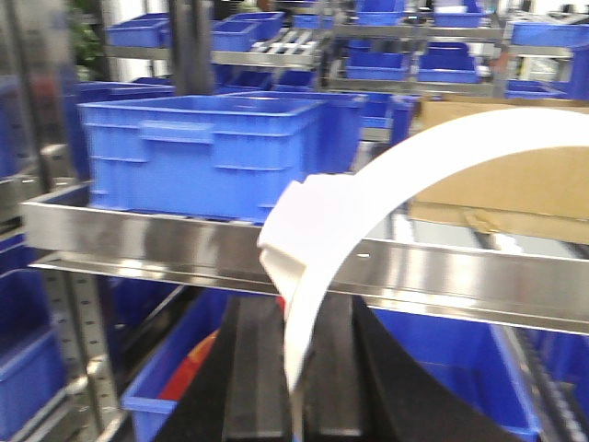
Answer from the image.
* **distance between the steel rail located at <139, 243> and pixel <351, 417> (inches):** 24.9
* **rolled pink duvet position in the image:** Not in frame.
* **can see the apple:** No.
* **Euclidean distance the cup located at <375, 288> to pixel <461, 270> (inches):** No cup in view.
